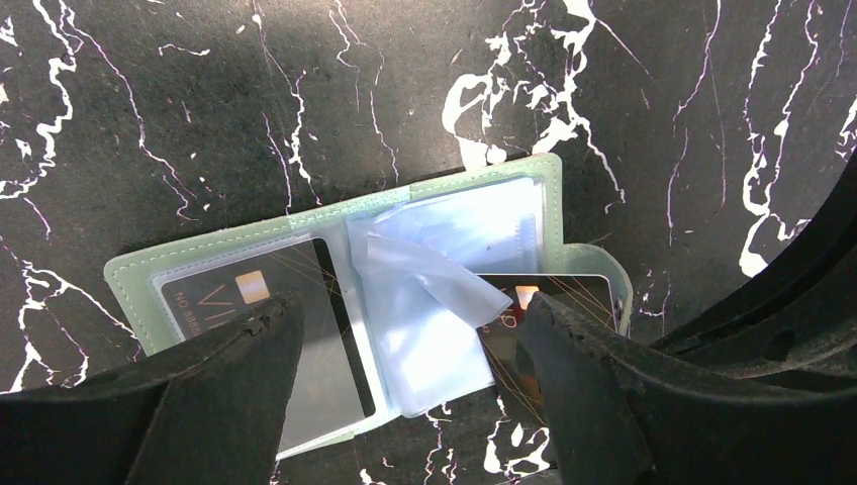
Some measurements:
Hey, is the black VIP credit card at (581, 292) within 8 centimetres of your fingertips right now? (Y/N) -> Y
